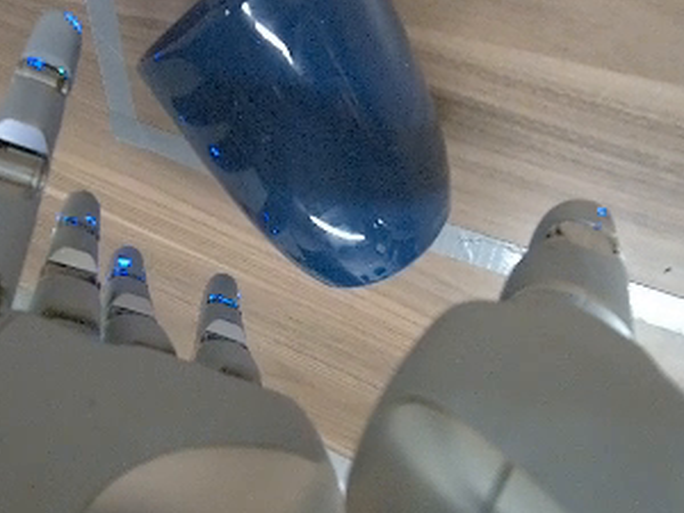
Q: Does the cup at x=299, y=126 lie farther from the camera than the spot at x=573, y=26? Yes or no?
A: no
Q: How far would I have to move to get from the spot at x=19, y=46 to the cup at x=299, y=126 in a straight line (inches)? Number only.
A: 8.9
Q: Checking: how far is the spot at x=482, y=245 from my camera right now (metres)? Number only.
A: 0.252
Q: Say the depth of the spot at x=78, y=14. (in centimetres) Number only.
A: 23.9
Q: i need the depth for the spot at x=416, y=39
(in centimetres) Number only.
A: 19.8
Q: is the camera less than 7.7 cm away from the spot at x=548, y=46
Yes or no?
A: no
